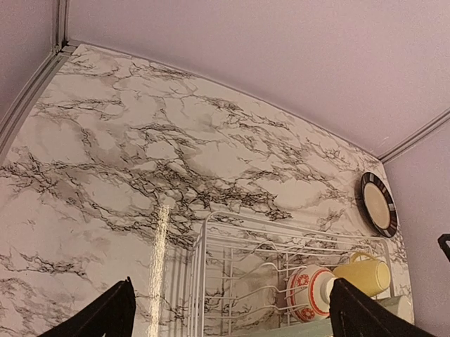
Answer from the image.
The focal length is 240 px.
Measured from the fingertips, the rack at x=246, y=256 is 30.7 centimetres away.
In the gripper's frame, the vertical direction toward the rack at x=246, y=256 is down.
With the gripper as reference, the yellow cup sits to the right.
